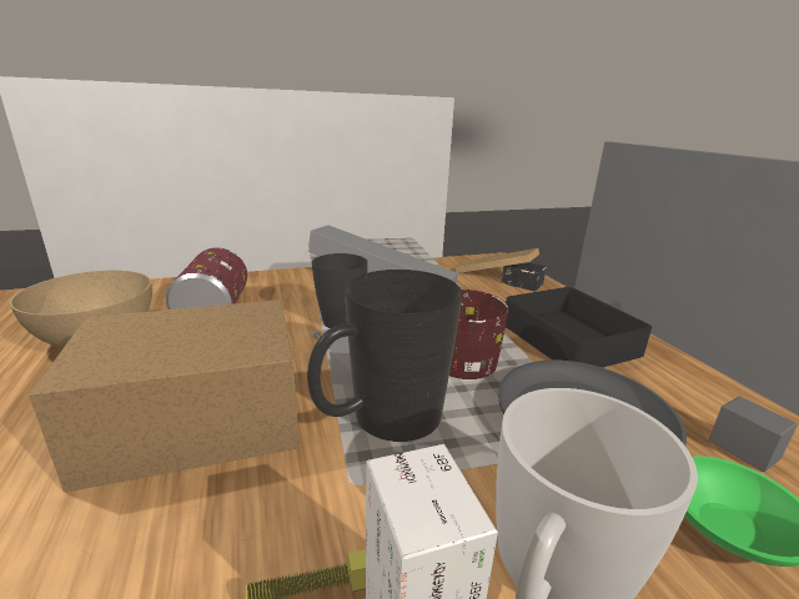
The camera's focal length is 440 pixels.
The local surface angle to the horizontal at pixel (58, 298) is 70°.
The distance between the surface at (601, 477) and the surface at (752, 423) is 6 inches.
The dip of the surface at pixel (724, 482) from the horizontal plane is 43°.
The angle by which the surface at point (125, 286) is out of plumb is 15°.
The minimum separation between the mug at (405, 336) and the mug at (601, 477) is 3 inches.
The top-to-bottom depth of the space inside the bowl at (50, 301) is 2 inches.
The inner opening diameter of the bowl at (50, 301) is 5 inches.
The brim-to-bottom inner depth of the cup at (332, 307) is 3 inches.
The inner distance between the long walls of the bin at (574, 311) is 4 inches.
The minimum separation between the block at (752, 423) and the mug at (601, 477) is 6 inches.
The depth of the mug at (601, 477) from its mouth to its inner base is 3 inches.
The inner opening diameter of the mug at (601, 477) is 4 inches.
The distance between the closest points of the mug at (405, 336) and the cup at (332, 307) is 5 inches.
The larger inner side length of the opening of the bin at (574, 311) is 5 inches.
